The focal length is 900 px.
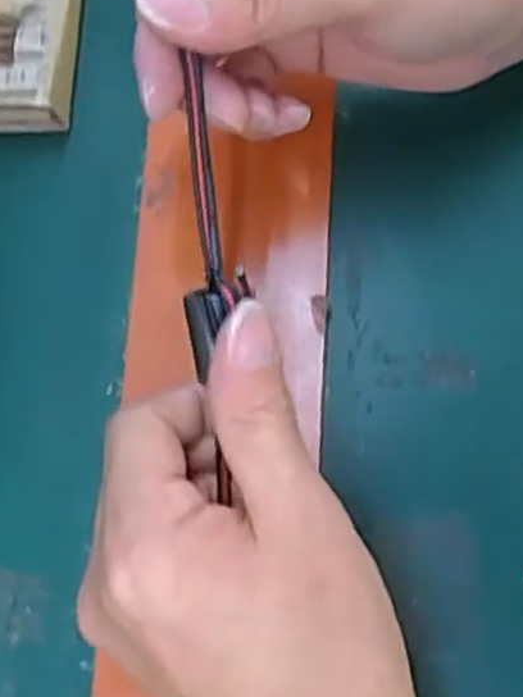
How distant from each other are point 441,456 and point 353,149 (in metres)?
0.123

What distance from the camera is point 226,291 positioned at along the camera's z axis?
26.5 cm

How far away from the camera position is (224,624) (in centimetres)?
23.1

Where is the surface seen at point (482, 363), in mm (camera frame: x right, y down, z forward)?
(81, 5, 335)

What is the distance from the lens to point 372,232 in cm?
34.7

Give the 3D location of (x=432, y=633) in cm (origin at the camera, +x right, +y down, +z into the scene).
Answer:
(5.7, 9.4, 31.3)

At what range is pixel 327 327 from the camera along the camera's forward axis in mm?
332

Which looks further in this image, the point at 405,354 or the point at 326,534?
the point at 405,354

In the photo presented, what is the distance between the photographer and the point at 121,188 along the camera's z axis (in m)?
0.353

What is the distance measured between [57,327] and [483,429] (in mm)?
163

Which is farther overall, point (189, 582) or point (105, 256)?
point (105, 256)

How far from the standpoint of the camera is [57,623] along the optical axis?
0.322 metres

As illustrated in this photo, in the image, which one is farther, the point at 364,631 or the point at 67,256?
the point at 67,256

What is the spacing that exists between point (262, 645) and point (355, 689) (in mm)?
25

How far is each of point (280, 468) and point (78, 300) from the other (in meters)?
0.132

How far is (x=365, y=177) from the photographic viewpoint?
0.351m

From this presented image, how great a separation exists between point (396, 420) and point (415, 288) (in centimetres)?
5.2

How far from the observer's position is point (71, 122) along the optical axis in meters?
0.357

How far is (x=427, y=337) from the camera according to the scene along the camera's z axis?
338mm

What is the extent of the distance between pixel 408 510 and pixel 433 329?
66mm

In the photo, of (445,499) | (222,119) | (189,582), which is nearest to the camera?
(189,582)

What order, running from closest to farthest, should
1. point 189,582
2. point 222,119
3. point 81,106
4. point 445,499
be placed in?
point 189,582 → point 222,119 → point 445,499 → point 81,106

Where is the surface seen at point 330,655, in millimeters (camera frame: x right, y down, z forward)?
(17, 75, 231)
